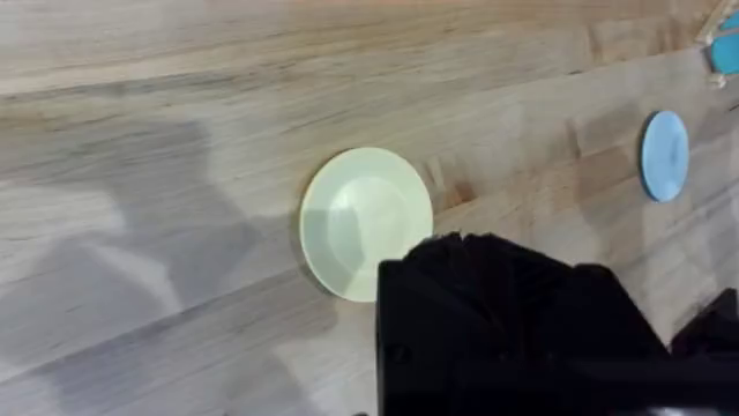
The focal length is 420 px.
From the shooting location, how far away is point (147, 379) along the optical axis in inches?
9.62

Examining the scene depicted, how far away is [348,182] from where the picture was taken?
30.8cm

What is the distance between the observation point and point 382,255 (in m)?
0.327

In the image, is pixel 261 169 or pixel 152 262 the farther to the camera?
pixel 261 169

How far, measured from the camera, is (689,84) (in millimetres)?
575

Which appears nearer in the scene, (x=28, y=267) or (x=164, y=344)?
(x=28, y=267)

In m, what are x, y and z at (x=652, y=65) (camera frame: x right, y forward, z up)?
(0.357, 0.523, 0.183)

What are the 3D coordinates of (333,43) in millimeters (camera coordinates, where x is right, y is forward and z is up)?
(-24, 301, 121)

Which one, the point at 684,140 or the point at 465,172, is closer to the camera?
the point at 465,172

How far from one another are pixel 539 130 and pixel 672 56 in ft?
0.941

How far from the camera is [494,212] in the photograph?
391 millimetres

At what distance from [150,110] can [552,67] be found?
14.69 inches

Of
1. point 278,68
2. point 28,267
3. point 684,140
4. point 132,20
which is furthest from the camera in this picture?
point 684,140

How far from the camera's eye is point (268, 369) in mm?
283

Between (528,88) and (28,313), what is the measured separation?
1.375 feet

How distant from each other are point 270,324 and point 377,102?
179 millimetres

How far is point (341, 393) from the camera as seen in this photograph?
31.3 centimetres

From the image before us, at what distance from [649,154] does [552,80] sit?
19.6 cm

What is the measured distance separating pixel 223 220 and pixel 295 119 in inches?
3.27

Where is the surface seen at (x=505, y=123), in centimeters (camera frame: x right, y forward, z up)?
(13.0, 39.3, 8.3)

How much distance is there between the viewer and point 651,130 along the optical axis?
51.5 cm

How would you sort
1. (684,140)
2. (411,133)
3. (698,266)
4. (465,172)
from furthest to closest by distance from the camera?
(698,266)
(684,140)
(465,172)
(411,133)

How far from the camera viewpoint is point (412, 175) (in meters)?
0.331
